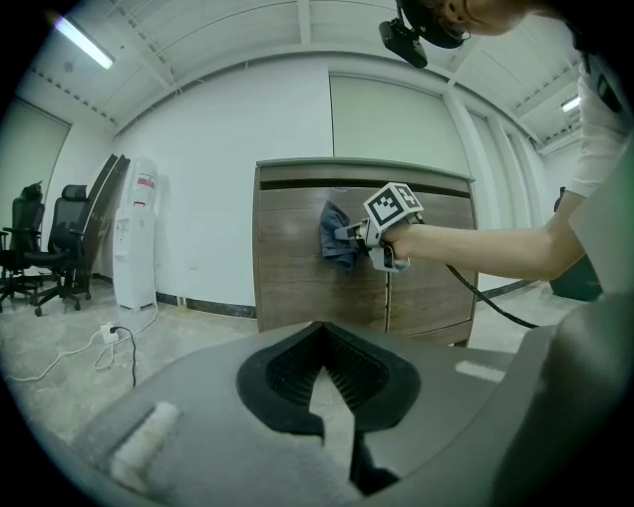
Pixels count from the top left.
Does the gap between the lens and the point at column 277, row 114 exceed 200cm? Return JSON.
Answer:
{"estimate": false}
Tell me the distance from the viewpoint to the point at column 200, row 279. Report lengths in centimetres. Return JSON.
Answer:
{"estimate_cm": 96.0}
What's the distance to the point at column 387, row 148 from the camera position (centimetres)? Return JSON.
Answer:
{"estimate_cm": 108.9}
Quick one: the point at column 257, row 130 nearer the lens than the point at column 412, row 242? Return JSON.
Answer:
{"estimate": false}
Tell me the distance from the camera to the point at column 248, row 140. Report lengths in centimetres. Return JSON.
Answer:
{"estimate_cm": 92.2}
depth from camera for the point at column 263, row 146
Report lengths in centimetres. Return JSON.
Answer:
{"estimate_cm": 92.3}
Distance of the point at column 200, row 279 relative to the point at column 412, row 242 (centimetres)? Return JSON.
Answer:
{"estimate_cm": 128.3}
